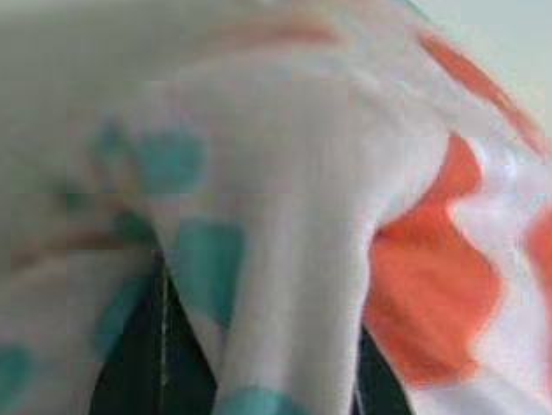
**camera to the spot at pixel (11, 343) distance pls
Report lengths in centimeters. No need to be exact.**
10

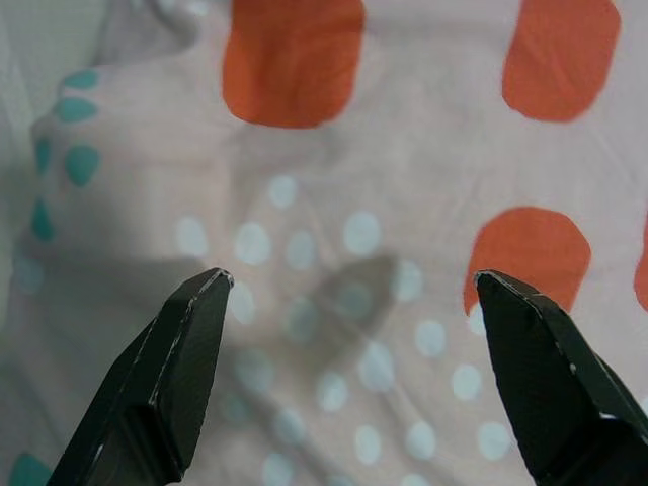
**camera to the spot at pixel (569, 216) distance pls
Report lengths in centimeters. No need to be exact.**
14

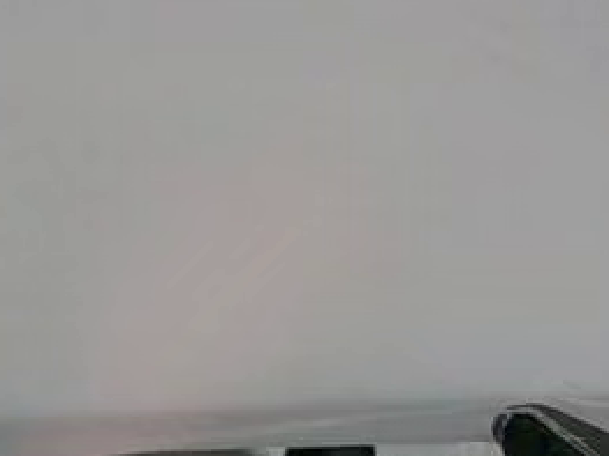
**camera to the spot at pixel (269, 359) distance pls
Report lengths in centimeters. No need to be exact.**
25

